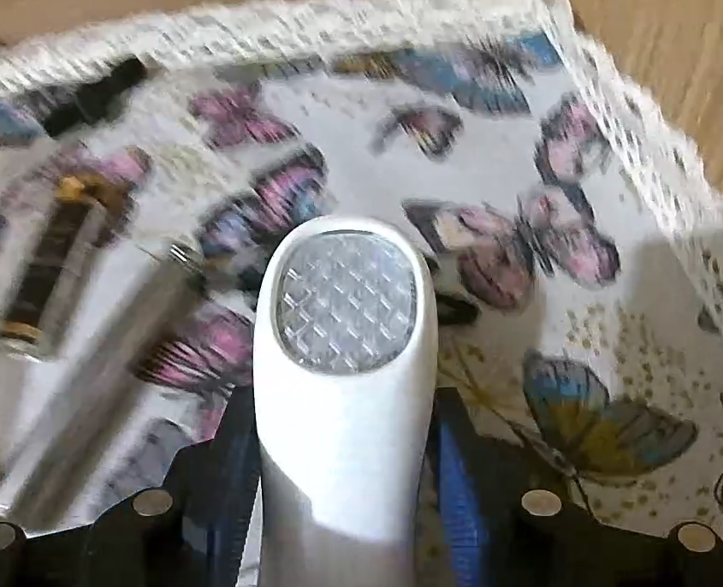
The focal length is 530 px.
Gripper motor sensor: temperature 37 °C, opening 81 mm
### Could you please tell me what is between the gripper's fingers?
The gripper is holding a smooth white device with a textured, clear oval panel at its end.

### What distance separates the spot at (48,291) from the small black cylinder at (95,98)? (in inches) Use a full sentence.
The segment joining the spot at (48,291) and the small black cylinder at (95,98) has a length of 4.7 inches.

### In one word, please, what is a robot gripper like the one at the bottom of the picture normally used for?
Grasping

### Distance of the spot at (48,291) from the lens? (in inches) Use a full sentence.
The z-distance from the camera to the spot at (48,291) is 6.2 inches.

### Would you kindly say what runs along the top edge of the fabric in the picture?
White lace trim

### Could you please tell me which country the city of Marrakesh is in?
Marrakesh is in Morocco.

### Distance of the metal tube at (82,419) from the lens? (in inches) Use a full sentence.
The photo places the metal tube at (82,419) at a depth of 5.3 inches.

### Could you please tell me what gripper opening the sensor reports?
The sensor reports a gripper opening of 81 mm.

